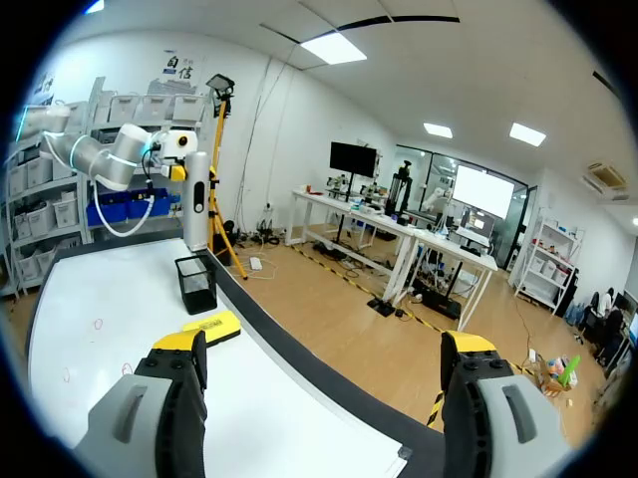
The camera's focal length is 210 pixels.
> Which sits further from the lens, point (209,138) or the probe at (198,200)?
Probably point (209,138).
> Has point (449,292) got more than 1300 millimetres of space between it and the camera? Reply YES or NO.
YES
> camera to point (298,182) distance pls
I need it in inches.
Maybe 130.3 inches.
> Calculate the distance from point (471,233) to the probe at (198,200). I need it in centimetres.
Around 208.0 centimetres, point to point.
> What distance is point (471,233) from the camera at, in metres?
1.637 metres or so.
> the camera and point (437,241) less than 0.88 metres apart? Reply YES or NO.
NO
